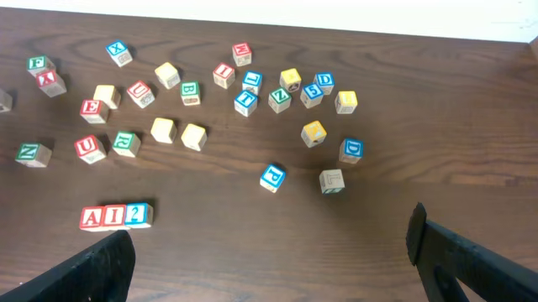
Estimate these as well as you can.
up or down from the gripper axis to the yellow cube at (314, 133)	Down
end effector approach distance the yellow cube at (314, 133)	36 cm
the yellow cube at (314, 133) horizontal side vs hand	Right
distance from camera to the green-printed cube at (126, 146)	43 cm
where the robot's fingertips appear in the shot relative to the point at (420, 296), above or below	Above
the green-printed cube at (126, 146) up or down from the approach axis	Down
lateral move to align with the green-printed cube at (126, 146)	22 cm to the left
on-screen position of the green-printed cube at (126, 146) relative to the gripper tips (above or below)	Above
